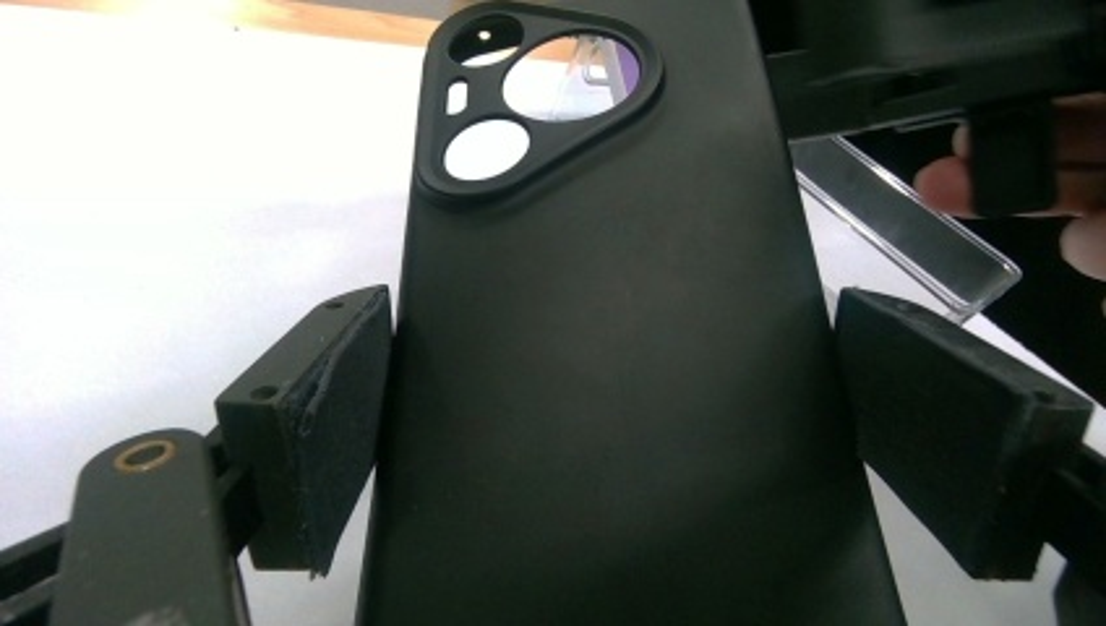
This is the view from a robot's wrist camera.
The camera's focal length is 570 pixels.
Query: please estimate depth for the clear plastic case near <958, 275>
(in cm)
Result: 29.3
